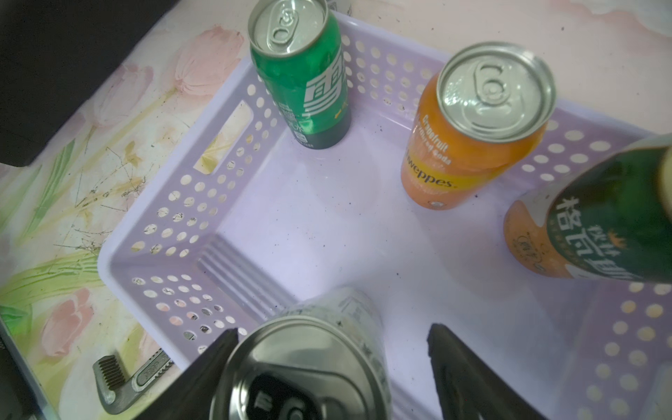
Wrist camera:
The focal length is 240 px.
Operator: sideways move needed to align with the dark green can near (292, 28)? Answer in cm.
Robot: 2.7 centimetres left.
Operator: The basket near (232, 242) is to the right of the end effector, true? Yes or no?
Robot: no
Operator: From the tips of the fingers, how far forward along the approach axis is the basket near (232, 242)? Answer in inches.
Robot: Looks like 5.5 inches.
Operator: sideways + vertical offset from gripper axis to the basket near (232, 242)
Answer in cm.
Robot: Move the gripper 10.6 centimetres left and 5.3 centimetres down.
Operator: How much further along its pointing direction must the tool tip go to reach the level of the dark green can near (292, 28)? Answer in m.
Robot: Approximately 0.119 metres.
